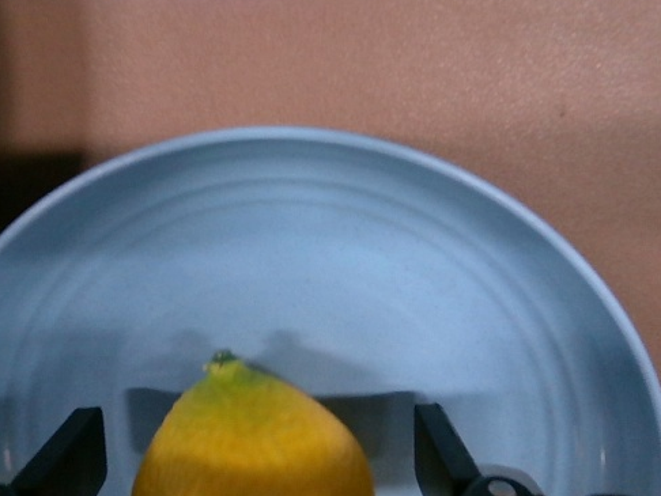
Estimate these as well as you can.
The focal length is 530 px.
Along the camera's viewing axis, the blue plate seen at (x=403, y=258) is 14.3 cm out.
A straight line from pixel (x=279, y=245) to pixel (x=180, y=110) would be 4.7 cm long.
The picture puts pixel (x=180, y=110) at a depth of 14.4 cm.
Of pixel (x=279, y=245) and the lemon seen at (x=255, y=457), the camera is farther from pixel (x=279, y=245).
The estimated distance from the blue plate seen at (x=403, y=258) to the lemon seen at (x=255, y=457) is 6.2 cm.
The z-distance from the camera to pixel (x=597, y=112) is 14.5 cm.
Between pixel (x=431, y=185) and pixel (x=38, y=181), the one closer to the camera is pixel (x=431, y=185).
